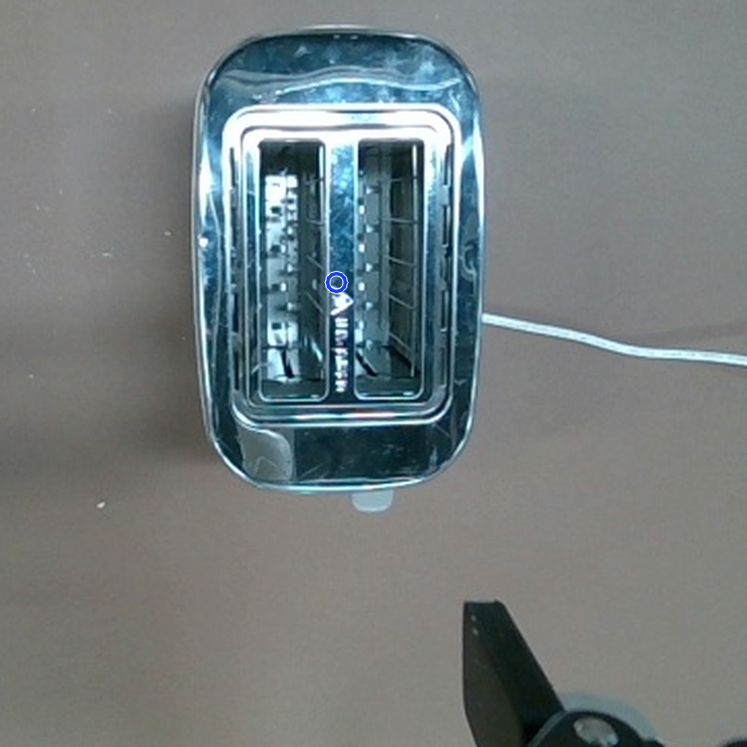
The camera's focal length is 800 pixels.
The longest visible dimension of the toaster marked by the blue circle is 0.248 m.
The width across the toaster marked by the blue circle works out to 0.156 m.
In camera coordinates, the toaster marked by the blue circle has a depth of 0.430 m.
